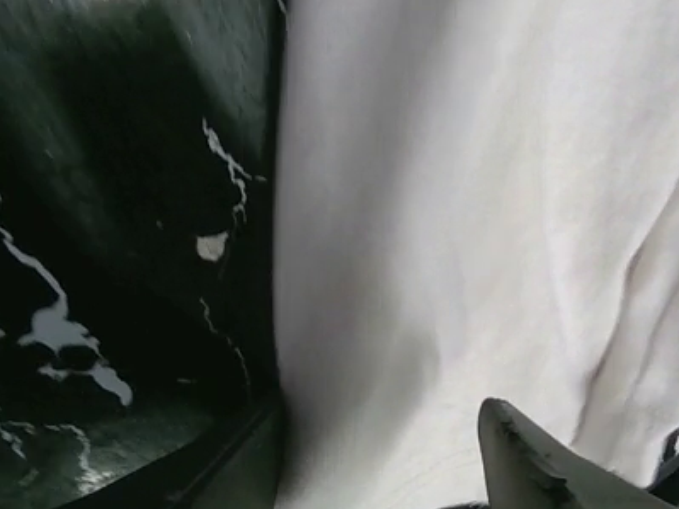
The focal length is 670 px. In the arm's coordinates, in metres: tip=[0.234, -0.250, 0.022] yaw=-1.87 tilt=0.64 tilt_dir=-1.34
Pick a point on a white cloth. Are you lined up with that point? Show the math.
White cloth: pixel (582, 143)
Where the gripper would land if lowered vertically: (367, 407)
Gap right in the picture ≈ 0.061 m
Gap up in the picture ≈ 0.051 m
Picture right, in the arm's axes = (cos(yaw), sin(yaw)) = (cos(-1.87), sin(-1.87)) = (-0.295, -0.956)
Picture up, in the arm's axes = (-sin(yaw), cos(yaw)) = (0.956, -0.295)
Move = gap right · picture right + gap up · picture up = 0.061 · (-0.295, -0.956) + 0.051 · (0.956, -0.295) = (0.031, -0.073) m
Target = tip + move = (0.234, -0.250) + (0.031, -0.073) = (0.265, -0.323) m
Distance to move = √(0.031² + (-0.073)²) = 0.079 m
Lined up (within 0.02 m)? 0.079 ≥ 0.02, so no
